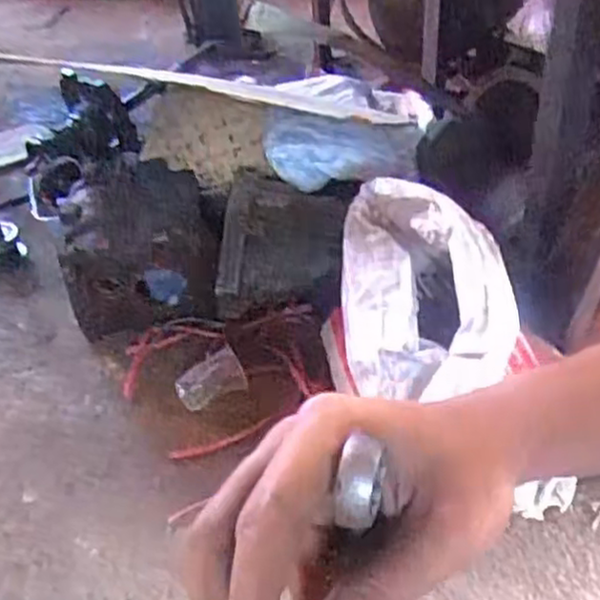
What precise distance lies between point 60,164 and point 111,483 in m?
0.754

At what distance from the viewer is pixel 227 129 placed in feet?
3.923

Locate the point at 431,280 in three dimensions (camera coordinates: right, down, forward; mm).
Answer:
(180, -26, 983)

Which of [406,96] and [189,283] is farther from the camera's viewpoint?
[406,96]

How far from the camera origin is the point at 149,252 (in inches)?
41.34

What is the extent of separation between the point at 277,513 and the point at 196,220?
1.077 metres

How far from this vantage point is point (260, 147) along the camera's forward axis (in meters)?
1.187

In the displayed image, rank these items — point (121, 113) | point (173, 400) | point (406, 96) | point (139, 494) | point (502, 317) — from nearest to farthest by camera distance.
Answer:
point (502, 317), point (139, 494), point (173, 400), point (406, 96), point (121, 113)

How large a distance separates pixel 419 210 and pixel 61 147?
33.54 inches

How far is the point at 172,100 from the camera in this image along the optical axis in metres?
1.245

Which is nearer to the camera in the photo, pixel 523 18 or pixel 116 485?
pixel 116 485

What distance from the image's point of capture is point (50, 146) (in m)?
1.447

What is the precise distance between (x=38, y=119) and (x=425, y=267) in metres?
1.410

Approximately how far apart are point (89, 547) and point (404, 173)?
2.622ft

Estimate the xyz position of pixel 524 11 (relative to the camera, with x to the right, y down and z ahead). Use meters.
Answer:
(0.622, -0.800, 1.977)

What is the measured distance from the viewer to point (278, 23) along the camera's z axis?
80.3cm

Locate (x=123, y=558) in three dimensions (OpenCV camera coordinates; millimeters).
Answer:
(-201, 294, 832)

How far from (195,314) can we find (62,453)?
11.12 inches

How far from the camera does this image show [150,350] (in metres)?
1.047

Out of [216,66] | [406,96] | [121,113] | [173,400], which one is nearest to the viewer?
[173,400]

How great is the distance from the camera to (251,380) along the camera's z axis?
102.7 centimetres

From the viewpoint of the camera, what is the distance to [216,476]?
92.8 cm

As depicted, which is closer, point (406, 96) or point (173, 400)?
point (173, 400)
